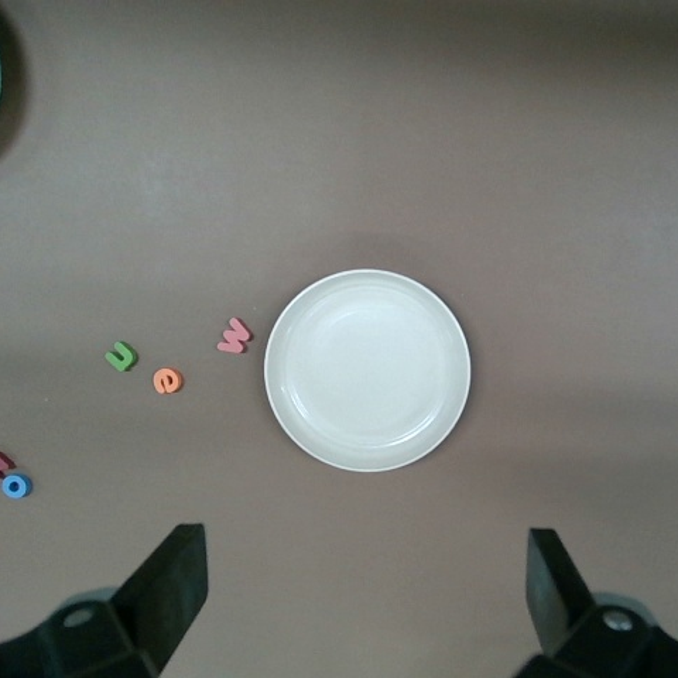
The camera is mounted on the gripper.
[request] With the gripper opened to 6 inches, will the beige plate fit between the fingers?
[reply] nope
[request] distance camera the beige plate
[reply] 21.5 inches
